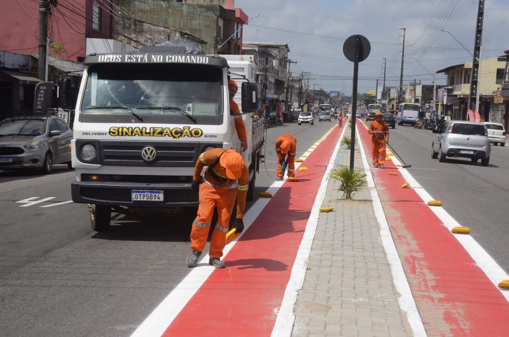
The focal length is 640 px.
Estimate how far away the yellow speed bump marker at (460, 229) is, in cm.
962.5
